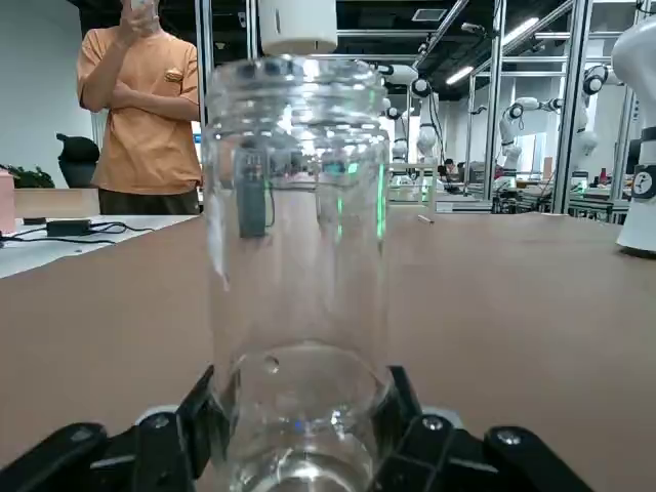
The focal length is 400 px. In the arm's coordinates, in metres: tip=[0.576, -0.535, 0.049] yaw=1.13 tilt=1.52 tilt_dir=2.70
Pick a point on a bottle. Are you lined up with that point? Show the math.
Bottle: pixel (301, 383)
Going straight down, the gripper lands: below the picture
Gap right in the picture ~ 0.000 m
Gap up in the picture ~ -0.038 m, ignoring height (the point only appears above the landing spot because of the viewpoint)
Picture right, in the arm's axes = (cos(yaw), sin(yaw)) = (cos(1.13), sin(1.13)) = (0.427, 0.904)
Picture up, in the arm's axes = (-sin(yaw), cos(yaw)) = (-0.904, 0.427)
Move = gap right * picture right + gap up * picture up = 0.000 * (0.427, 0.904) + (-0.038) * (-0.904, 0.427) = (0.034, -0.016) m
Goal = tip + move = (0.576, -0.535) + (0.034, -0.016) = (0.610, -0.551) m
Distance to move = sqrt(0.034**2 + (-0.016)**2) = 0.038 m
Lined up (within 0.02 m)? 0.038 >= 0.02, so no
